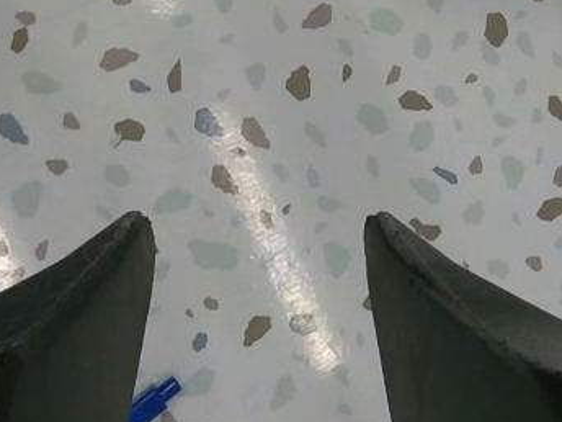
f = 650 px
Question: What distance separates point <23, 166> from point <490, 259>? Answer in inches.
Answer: ~10.4in

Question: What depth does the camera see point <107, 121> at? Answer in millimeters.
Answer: It's roughly 337mm from the lens.

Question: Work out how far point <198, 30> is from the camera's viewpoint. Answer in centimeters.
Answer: Looks like 34.7cm.

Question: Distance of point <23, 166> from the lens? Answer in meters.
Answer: Point <23, 166> sits about 0.329m away.

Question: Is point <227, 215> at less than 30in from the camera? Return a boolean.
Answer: true

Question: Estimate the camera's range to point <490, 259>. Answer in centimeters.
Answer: Its depth is about 37.9cm.

